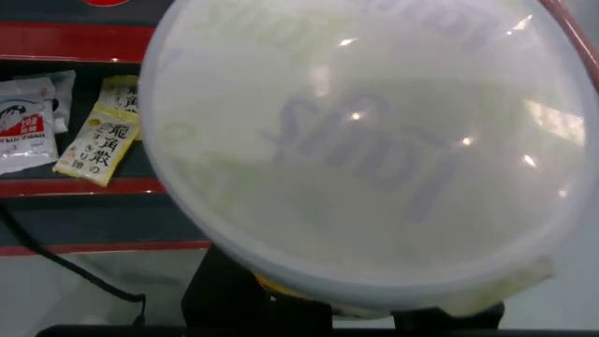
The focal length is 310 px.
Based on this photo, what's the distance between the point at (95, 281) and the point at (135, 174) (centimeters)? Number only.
60.9
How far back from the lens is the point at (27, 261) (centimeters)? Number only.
106.2
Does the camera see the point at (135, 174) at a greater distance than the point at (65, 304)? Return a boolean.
False
